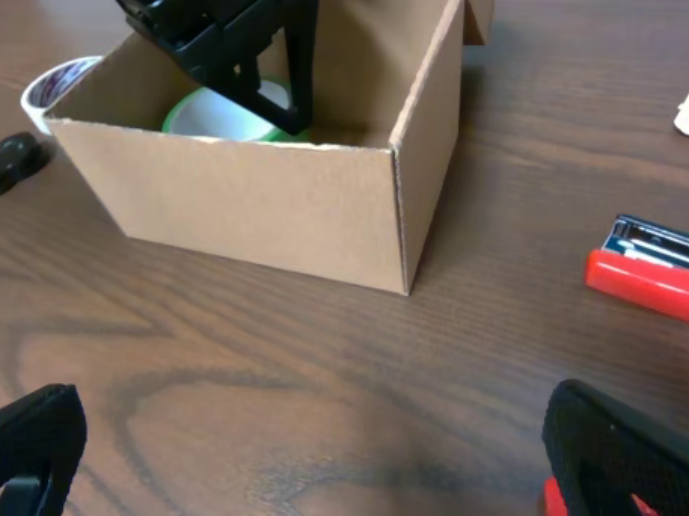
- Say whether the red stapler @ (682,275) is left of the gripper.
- No
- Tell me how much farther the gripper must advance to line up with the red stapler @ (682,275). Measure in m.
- 0.118 m
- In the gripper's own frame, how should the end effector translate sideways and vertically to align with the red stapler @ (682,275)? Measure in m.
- Right 0.163 m / down 0.031 m
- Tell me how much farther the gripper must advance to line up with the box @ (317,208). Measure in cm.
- 13.6 cm
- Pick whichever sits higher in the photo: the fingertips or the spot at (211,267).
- The spot at (211,267)
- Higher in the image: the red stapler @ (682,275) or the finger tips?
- The red stapler @ (682,275)
